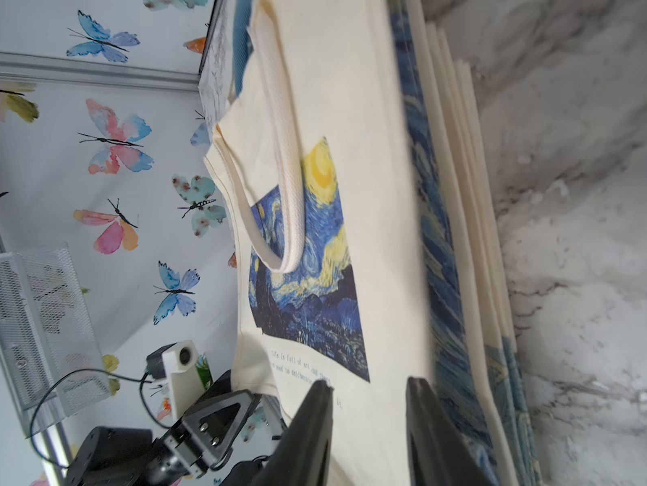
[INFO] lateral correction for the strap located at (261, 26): Left
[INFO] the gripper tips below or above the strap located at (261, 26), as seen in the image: Below
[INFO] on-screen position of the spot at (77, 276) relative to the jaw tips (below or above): Above
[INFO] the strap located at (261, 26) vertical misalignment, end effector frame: Up: 12 centimeters
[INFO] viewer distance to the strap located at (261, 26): 15 centimeters
